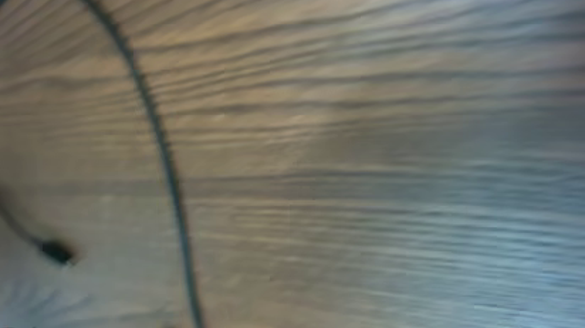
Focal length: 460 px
* **the surface at (341, 56) camera range (centimetres):** 17.8
* **depth at the surface at (467, 121) (centimetres):** 16.4
* **the surface at (172, 259) camera distance (centimetres):** 26.9
* **the surface at (172, 259) distance from the surface at (482, 256) (centimetres):** 17.2
* **the surface at (482, 256) depth (centimetres):** 17.8
